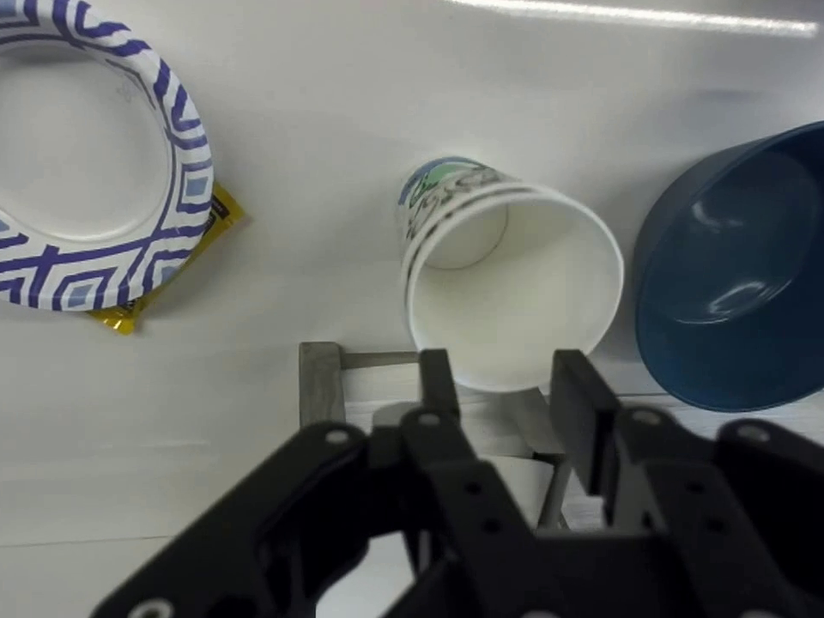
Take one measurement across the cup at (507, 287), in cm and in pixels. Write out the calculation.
True size: about 9.1 cm
Opposite edges: (401, 248), (609, 325)
Size in the image = sqrt((609 - 401)^2 + (325 - 248)^2) = 222 px
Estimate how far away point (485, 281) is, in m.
0.341
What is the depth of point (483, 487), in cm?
9.8
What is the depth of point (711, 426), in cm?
42.9
